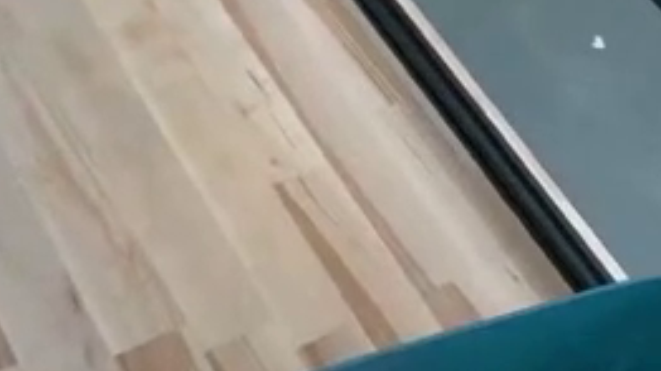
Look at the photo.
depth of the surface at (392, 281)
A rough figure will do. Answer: 0.54 metres
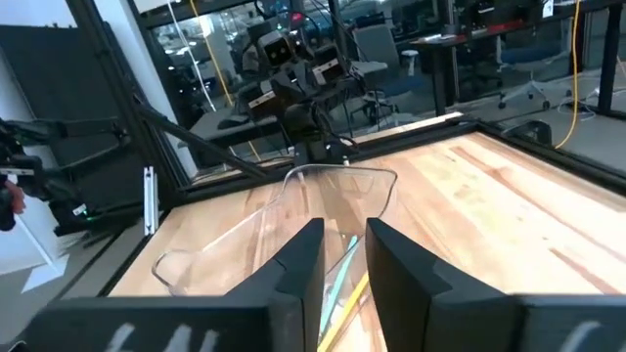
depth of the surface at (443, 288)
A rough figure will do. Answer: 0.06 metres
